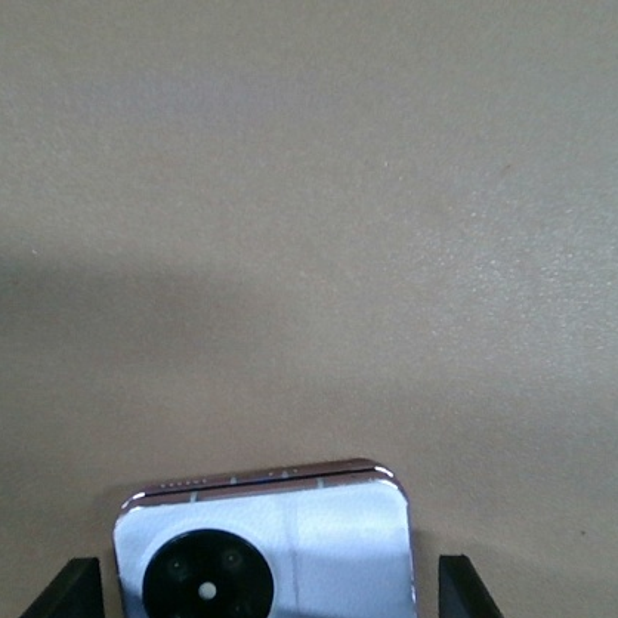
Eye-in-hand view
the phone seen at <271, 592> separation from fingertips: 0.9 in
